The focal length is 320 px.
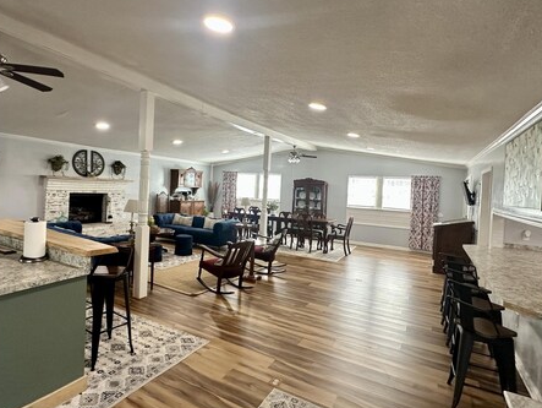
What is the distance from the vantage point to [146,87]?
3825 mm

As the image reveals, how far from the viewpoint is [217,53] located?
259 cm

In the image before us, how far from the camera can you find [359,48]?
2.13m

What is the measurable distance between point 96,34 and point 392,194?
346 inches

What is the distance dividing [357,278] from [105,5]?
558 centimetres

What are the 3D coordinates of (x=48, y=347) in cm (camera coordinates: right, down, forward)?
(-150, 96, 204)

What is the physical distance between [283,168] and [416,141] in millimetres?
5923

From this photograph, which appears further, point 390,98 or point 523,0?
point 390,98

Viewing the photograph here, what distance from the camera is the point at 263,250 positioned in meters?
5.58

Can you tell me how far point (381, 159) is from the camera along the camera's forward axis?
961 centimetres

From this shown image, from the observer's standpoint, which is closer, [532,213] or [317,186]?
[532,213]

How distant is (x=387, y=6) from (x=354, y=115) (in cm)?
258

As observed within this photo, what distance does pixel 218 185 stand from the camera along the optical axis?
11.9 m

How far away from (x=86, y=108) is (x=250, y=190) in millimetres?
7209

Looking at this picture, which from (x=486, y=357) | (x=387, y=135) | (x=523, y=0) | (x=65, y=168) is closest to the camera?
(x=523, y=0)

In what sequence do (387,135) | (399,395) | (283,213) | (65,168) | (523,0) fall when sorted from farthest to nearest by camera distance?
1. (283,213)
2. (65,168)
3. (387,135)
4. (399,395)
5. (523,0)

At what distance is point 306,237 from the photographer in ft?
27.7

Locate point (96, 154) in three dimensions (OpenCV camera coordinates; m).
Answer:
(-4.62, -1.30, 7.84)

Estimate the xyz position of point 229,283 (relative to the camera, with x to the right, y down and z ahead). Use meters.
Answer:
(-0.70, 1.28, 5.18)

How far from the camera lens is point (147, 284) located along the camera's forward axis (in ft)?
15.1

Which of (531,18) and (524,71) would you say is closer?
(531,18)

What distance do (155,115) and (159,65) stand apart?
2.71 m

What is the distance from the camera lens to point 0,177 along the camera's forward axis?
231 inches
